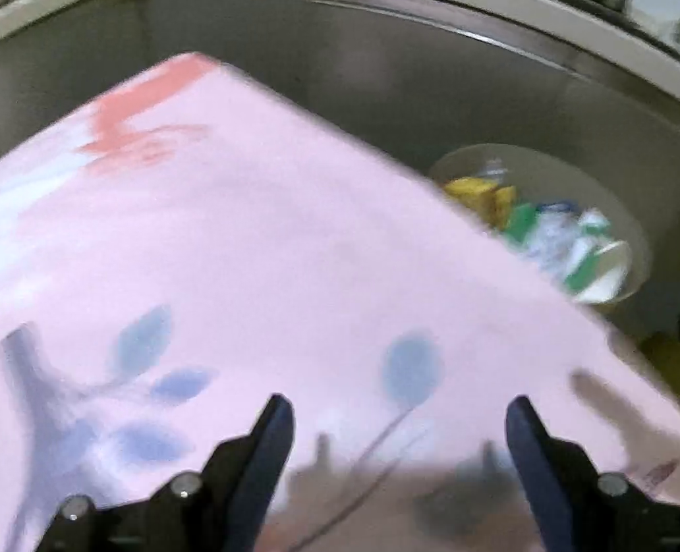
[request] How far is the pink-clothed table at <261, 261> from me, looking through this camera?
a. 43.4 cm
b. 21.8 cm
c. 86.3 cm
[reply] b. 21.8 cm
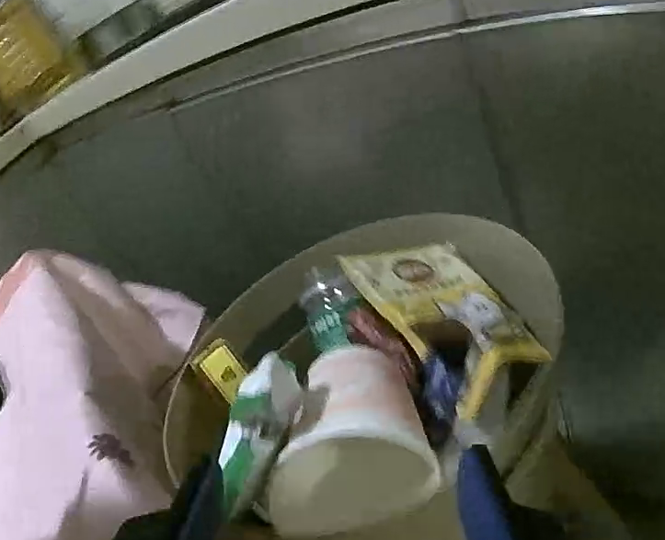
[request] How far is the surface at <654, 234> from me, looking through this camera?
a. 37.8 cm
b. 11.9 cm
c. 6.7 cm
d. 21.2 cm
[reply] a. 37.8 cm
